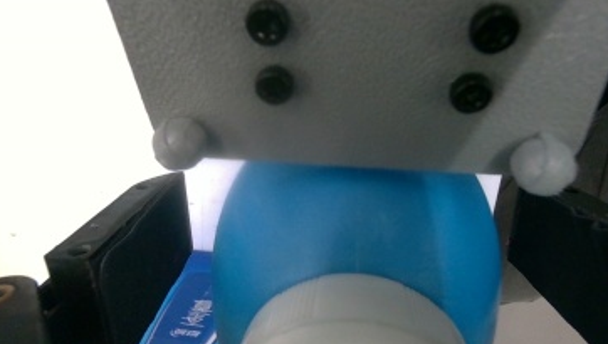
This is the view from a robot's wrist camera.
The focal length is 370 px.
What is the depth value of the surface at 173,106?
63 millimetres
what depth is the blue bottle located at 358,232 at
72 millimetres
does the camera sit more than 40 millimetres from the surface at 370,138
yes
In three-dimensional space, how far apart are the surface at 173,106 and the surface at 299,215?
32 millimetres
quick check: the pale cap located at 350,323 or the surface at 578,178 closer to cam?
the pale cap located at 350,323
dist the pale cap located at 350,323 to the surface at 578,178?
525 millimetres
